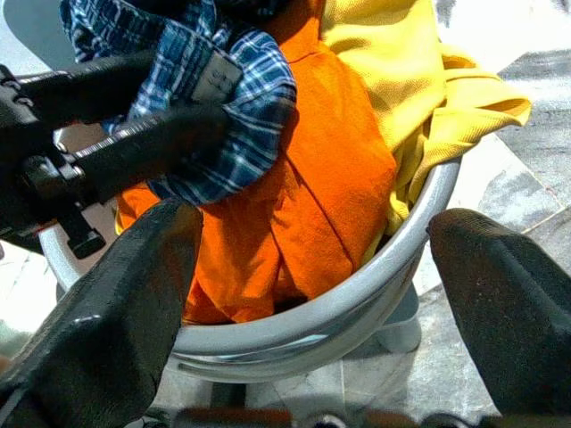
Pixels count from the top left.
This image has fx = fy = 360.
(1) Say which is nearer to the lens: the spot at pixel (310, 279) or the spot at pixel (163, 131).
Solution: the spot at pixel (163, 131)
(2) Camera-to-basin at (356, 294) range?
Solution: approx. 0.199 m
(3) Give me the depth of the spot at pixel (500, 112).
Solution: approx. 0.214 m
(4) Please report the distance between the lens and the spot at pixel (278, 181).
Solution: approx. 0.221 m
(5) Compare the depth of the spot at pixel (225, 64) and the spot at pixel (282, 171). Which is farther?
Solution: the spot at pixel (282, 171)
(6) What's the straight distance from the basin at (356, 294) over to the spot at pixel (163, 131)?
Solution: approx. 0.130 m
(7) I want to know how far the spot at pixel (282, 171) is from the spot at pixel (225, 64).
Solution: approx. 0.068 m
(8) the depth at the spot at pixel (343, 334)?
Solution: approx. 0.281 m
